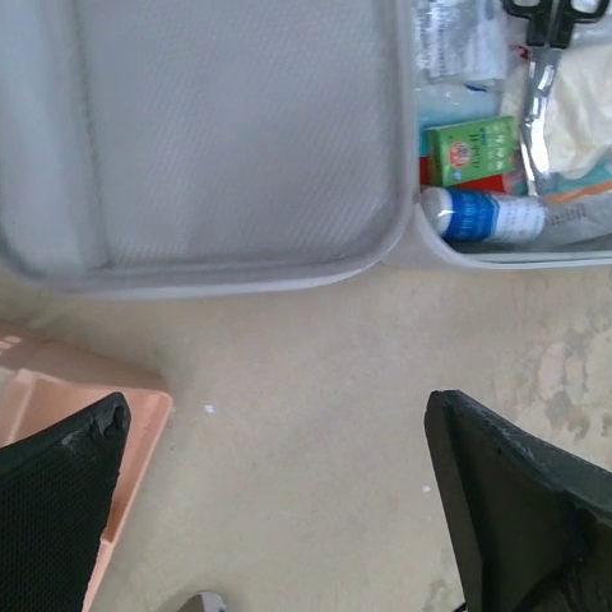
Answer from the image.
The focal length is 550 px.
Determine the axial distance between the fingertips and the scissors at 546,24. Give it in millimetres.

About 263 mm

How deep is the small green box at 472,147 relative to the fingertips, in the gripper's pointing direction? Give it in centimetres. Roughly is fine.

About 21 cm

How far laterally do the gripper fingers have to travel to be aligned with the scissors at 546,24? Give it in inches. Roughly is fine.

Right 6 in

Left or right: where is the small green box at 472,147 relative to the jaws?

Right

